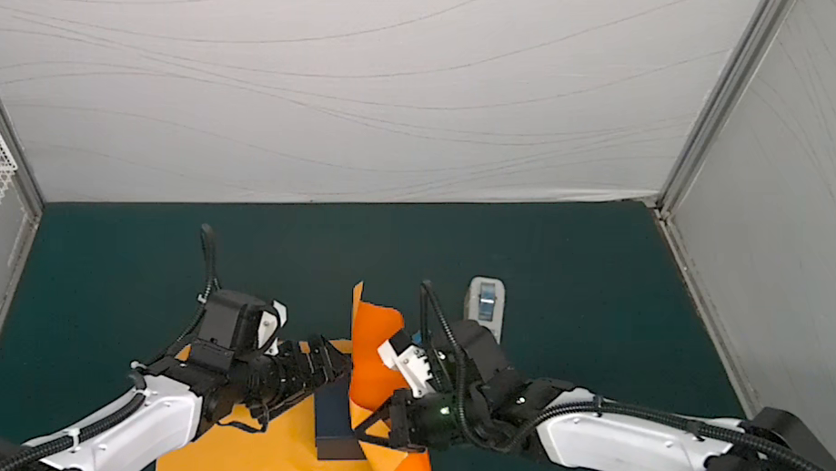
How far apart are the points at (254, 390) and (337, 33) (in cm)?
56.0
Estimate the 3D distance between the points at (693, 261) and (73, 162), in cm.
114.8
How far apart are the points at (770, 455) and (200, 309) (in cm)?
52.3
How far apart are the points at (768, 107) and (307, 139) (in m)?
0.717
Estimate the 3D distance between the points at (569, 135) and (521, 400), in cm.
65.6
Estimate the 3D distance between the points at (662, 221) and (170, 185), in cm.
93.3
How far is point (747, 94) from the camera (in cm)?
106.7
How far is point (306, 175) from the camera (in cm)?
122.5
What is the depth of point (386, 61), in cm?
104.9
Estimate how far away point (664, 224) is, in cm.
125.9
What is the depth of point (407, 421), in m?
0.759
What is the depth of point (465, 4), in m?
0.977
